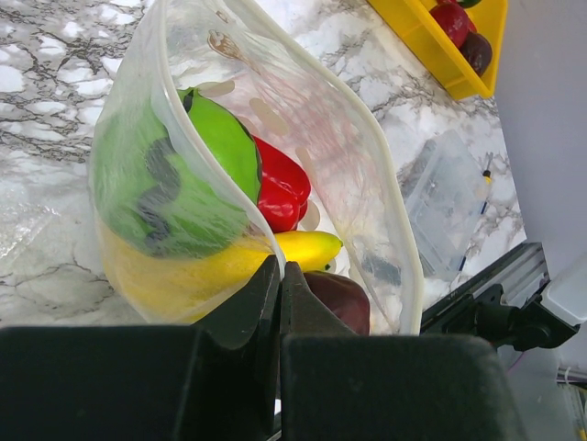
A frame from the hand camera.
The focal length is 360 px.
Question: Please report the distance between the lens and the spot at pixel (554, 333).
Answer: I'd estimate 493 mm.

Question: Find the distance between the spot at pixel (57, 22) and the camera.
Answer: Looks like 293 mm.

Question: Please estimate how far the spot at pixel (536, 414) lies from the spot at pixel (57, 22).
Answer: Somewhere around 949 mm.

